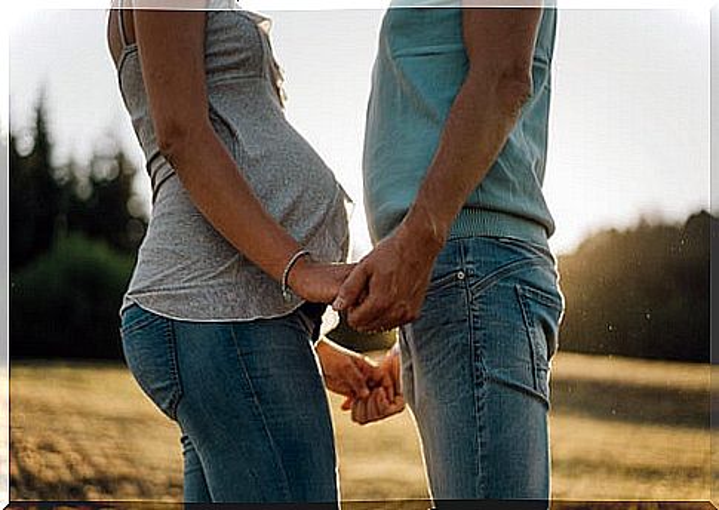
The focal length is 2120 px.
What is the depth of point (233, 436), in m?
2.887
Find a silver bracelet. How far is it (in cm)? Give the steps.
Position in the image: (286, 275)
Edges: (285, 301), (301, 249)
Span in pixels = sqrt((301 - 285)**2 + (301 - 249)**2) = 54 px
Actual span ~ 7.5 cm
Depth = focal length * actual span / span in pixels = 2120 * 7.5 / 54 = 294.4 cm
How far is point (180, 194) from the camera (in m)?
2.959
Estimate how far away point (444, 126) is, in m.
2.921
